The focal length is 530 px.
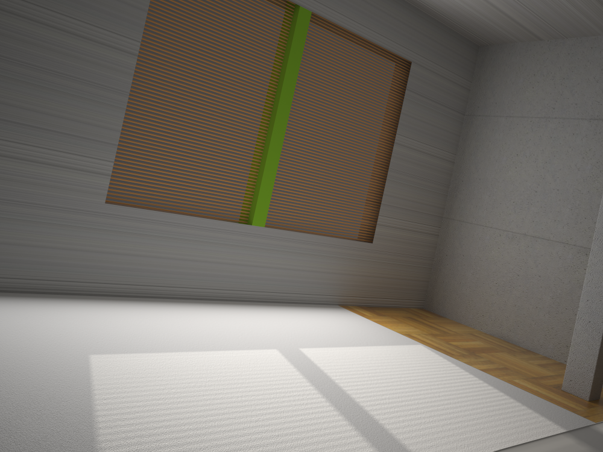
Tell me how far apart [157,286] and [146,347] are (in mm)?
1116

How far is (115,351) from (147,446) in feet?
3.15

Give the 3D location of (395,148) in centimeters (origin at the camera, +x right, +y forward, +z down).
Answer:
(98, 551, -81)

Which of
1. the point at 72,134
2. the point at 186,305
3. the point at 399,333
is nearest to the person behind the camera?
the point at 72,134

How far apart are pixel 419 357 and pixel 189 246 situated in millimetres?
1976

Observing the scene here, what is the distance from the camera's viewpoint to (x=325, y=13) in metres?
4.63

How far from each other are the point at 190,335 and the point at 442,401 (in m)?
1.59

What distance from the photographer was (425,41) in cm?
549

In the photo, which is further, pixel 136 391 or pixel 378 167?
pixel 378 167

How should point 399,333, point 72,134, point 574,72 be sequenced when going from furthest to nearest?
point 574,72, point 399,333, point 72,134

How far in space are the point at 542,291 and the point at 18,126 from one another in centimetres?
473

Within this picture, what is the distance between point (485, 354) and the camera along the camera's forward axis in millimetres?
4710

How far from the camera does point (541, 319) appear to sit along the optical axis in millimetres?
5232

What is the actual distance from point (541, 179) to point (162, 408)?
14.5ft

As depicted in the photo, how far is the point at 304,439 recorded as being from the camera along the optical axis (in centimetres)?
240

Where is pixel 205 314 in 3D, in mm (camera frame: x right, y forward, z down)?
(-709, 4007, 653)

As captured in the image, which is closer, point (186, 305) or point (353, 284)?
point (186, 305)

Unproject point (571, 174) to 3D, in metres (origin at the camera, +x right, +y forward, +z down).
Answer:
(2.62, 5.14, -0.50)

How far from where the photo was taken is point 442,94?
19.1 ft

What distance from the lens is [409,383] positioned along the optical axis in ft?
11.4

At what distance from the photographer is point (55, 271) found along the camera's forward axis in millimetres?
3658

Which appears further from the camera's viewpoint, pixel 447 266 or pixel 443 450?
pixel 447 266

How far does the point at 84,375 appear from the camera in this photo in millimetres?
2541
